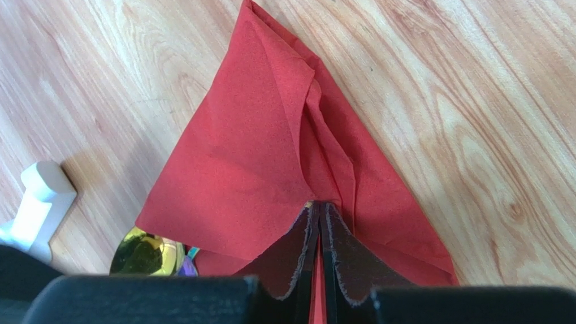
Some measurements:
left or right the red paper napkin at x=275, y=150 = left
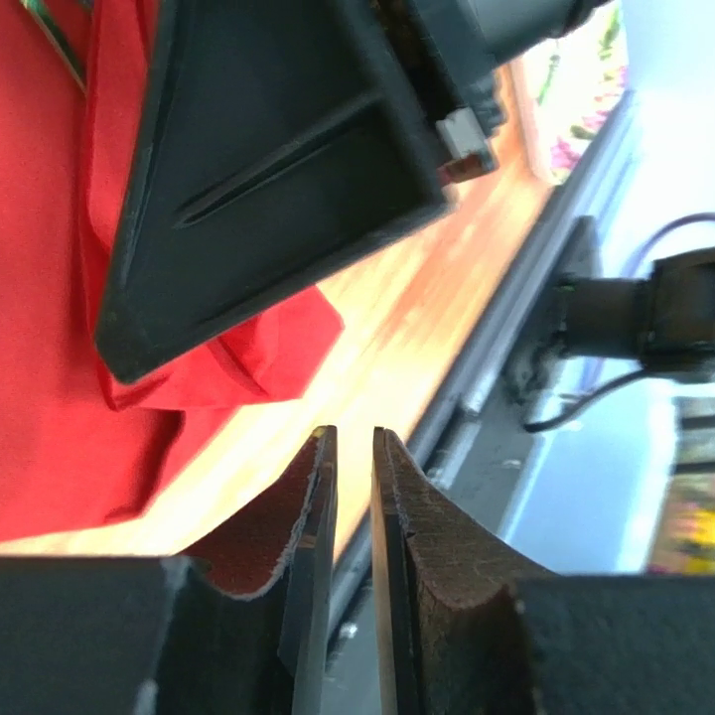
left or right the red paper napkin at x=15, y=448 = left
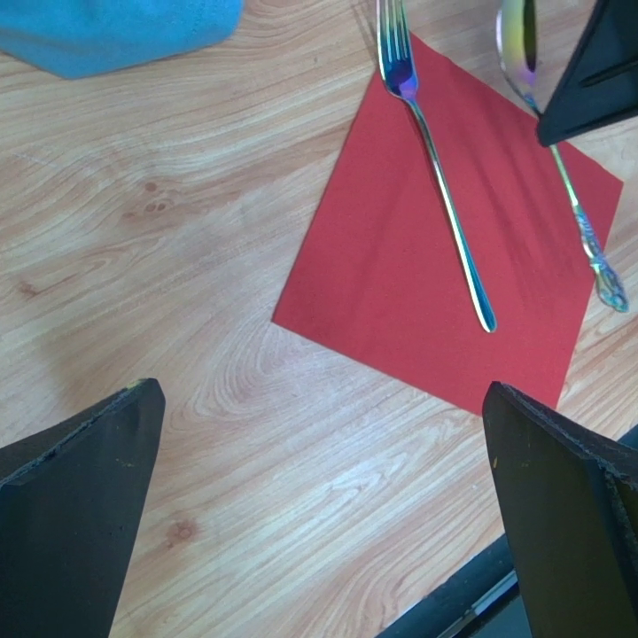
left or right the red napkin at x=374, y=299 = right
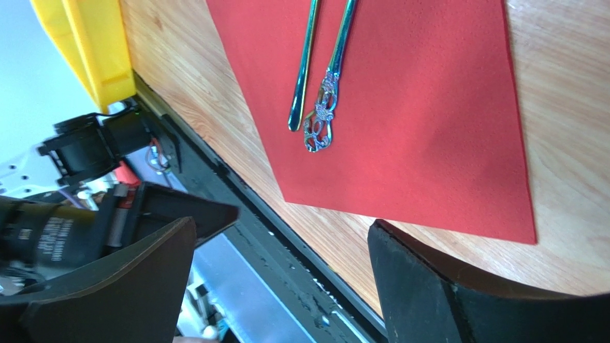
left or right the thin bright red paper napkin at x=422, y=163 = right
